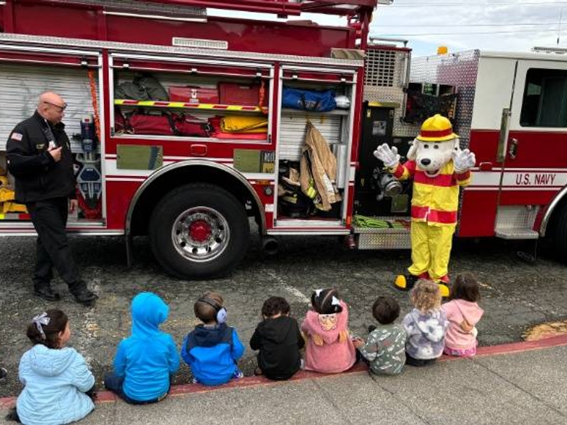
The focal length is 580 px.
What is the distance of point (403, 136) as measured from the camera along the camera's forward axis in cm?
645

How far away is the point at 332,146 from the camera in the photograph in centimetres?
605

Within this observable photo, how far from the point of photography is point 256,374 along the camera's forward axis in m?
3.89

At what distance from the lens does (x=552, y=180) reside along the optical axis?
21.3 ft

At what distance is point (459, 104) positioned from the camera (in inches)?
247

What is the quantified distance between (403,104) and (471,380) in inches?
132

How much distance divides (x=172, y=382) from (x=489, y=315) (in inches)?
120

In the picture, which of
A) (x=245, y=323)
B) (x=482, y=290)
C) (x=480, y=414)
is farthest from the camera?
(x=482, y=290)

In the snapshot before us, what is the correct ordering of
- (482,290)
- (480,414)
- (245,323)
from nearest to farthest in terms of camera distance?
(480,414), (245,323), (482,290)

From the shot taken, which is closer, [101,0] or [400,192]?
[101,0]

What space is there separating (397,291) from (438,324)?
72.6 inches

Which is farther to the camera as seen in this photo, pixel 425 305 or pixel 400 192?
pixel 400 192

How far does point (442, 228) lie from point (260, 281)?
1.88 meters

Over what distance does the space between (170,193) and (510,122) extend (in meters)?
3.61

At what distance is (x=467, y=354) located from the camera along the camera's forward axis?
4287 mm

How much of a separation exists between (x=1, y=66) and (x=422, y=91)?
4.29m

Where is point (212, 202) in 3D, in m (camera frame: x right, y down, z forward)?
(-0.69, -0.10, 5.59)

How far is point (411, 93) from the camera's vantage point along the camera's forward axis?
635cm

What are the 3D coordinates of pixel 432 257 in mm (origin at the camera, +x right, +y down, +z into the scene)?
(1478, 450, 5801)

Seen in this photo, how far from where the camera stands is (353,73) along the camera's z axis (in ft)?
18.8

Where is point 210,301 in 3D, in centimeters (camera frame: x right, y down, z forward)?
(-45, 54, 354)

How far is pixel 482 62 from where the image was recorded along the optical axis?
598cm

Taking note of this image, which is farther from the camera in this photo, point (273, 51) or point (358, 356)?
point (273, 51)
